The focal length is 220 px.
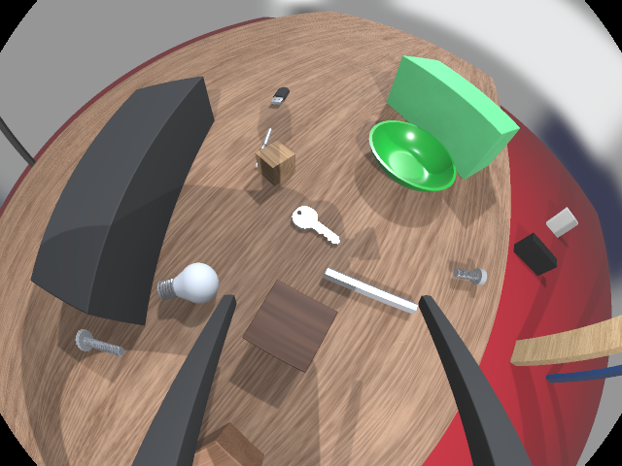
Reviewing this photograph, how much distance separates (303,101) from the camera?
25.0cm

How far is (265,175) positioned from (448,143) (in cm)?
20.7

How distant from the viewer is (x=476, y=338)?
0.458ft

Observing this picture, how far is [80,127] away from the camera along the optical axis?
234 mm

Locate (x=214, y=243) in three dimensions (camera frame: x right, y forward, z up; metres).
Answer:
(-0.075, 0.161, -0.008)

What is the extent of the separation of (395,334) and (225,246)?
141mm

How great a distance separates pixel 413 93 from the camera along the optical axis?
21.8 centimetres

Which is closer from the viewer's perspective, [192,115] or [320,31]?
[192,115]

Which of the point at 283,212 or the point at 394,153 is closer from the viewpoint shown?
the point at 283,212

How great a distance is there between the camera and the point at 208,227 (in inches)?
6.56

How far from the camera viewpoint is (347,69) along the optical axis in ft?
1.021

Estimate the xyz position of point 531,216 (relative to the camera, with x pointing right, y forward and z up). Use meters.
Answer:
(2.071, 1.373, 0.151)

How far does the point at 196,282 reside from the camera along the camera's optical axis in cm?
12.2

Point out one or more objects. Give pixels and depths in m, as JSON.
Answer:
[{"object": "cube", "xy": [226, 449], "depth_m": 0.075}, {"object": "block", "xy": [290, 325], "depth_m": 0.107}, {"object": "bolt", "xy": [474, 277], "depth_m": 0.153}, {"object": "key", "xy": [313, 223], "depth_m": 0.171}, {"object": "bulb", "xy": [190, 284], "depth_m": 0.120}]

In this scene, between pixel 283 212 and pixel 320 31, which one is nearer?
pixel 283 212

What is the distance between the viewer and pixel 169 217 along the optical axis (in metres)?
0.164

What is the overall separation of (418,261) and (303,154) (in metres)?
0.142

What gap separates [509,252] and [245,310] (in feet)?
6.010
